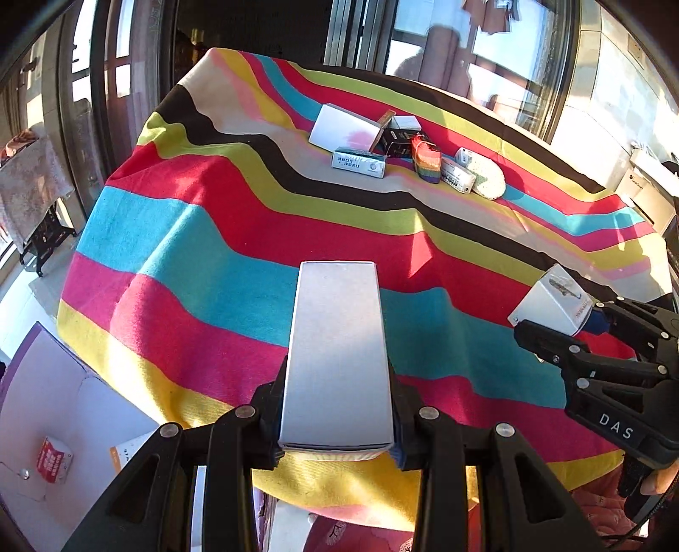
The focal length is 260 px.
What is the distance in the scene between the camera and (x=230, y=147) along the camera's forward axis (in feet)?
0.690

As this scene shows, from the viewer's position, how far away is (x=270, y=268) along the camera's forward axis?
0.594 feet

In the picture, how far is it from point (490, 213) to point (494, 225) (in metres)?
0.039

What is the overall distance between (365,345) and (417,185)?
0.302 m

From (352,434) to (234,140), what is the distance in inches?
11.27

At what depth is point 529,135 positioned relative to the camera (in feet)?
1.287

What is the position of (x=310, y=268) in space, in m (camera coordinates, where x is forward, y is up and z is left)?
(0.119, 0.011, 0.011)

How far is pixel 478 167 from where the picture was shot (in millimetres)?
354

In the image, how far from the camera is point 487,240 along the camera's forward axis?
0.841 feet

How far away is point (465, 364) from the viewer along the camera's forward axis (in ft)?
0.454

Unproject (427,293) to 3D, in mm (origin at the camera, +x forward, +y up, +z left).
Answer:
(172, 0, -63)

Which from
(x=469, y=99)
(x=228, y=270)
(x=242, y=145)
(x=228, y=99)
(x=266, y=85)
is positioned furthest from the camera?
(x=469, y=99)

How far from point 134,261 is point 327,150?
0.306 meters

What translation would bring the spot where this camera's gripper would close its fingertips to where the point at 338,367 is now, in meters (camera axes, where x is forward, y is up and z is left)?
(-0.043, 0.009, -0.001)

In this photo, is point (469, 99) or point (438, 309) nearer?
point (438, 309)

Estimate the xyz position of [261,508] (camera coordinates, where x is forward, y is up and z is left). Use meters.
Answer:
(0.103, -0.118, 0.041)

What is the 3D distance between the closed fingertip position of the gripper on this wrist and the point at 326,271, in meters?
0.047

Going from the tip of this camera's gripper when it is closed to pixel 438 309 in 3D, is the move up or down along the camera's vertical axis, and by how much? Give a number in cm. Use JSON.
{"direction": "up", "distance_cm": 2.4}

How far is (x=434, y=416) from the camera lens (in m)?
0.073

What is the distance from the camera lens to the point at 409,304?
0.173m

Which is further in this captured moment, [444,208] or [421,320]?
[444,208]

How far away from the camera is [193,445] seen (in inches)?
2.45

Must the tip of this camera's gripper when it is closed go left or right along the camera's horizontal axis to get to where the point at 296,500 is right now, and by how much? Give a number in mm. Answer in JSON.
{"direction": "left", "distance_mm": 18}

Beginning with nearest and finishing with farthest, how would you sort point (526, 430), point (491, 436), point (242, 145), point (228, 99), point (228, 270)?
point (491, 436)
point (526, 430)
point (228, 270)
point (242, 145)
point (228, 99)

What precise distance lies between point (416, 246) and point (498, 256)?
0.110m

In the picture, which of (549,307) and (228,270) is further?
(228,270)

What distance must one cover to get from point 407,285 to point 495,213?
0.254 meters
